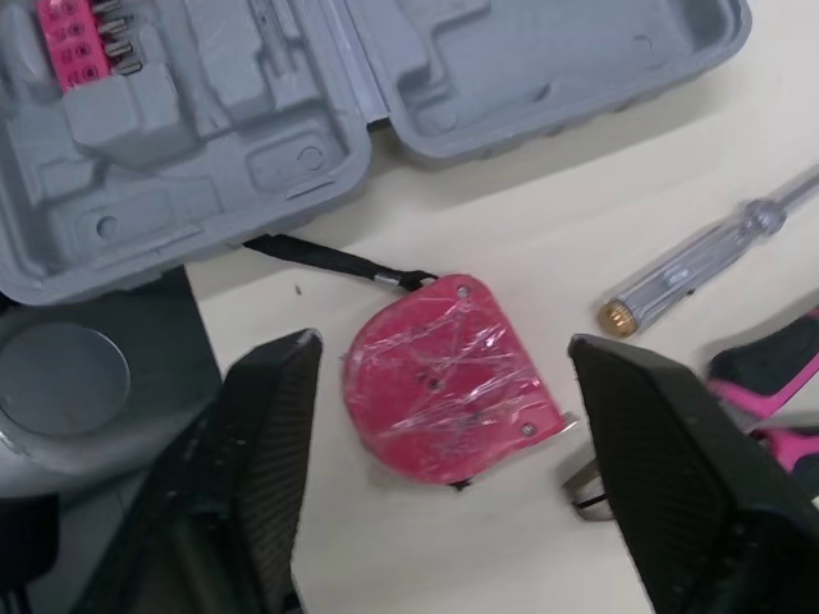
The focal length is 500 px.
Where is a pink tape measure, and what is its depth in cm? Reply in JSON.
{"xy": [448, 377], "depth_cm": 14.8}
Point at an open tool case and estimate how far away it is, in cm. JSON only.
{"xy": [550, 50], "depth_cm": 16.6}
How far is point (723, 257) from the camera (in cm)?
16.3
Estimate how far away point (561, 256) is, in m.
0.168
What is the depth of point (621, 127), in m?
0.170
